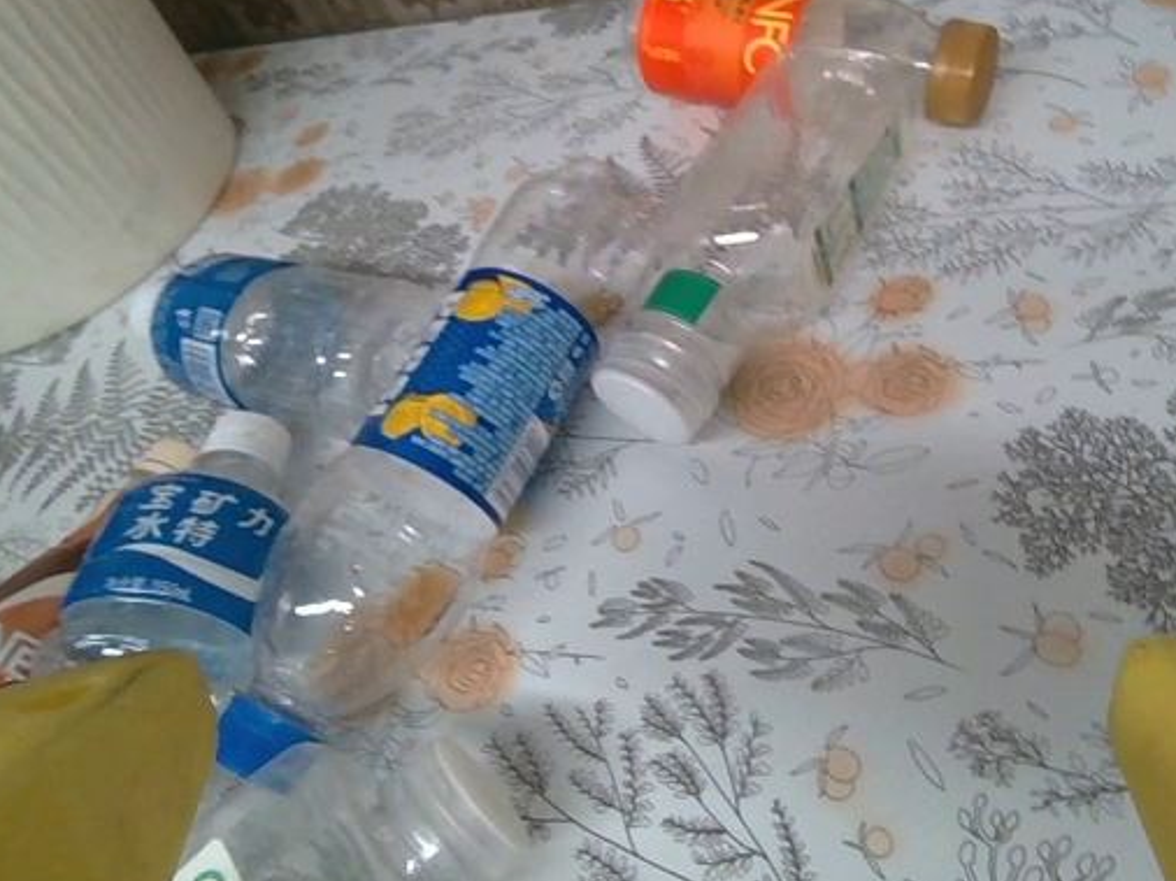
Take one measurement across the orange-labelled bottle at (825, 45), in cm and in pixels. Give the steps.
Physical size ≈ 15.5 cm
Endpoints: (632, 27), (995, 61)
Size in the image = √((995 - 632)² + (61 - 27)²) = 365 px
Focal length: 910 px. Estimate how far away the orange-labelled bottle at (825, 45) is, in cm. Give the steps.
Depth = focal length × physical size / size in the image = 910 × 15.5 / 365 = 38.6 cm
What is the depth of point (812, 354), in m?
0.331
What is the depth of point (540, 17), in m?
0.548
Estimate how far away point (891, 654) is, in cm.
25.6
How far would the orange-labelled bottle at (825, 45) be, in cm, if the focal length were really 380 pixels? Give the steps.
Depth = focal length × physical size / size in the image = 380 × 15.5 / 365 = 16.1 cm
